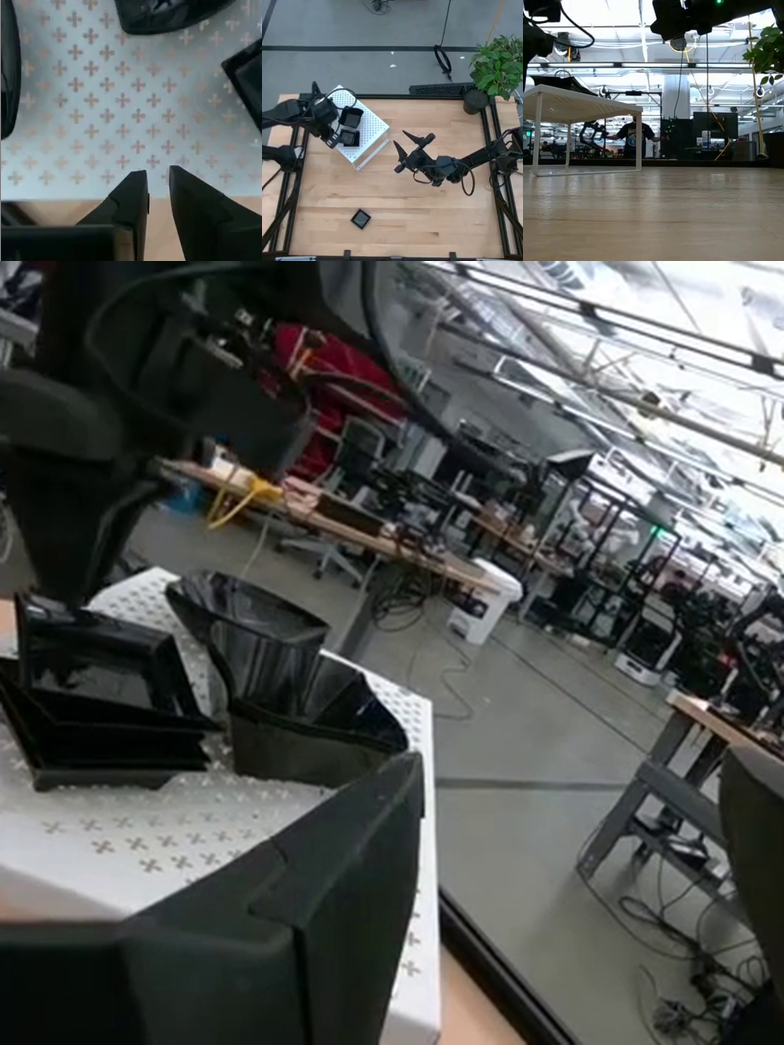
Q1. The plates at (125, 697) right of the gripper? True or false?
A1. false

Q2. What distance along the pointing axis separates the jaws from the plates at (125, 697) in centimetres? Just the number.
A2. 14.2

